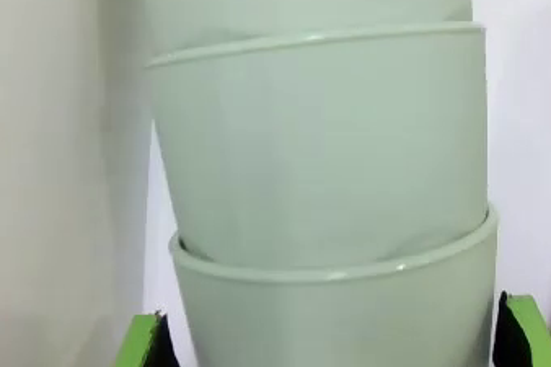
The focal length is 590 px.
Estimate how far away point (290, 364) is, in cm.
11.4
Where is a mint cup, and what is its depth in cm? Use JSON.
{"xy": [321, 149], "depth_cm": 10.4}
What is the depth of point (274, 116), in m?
0.10
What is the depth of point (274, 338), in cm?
11.3
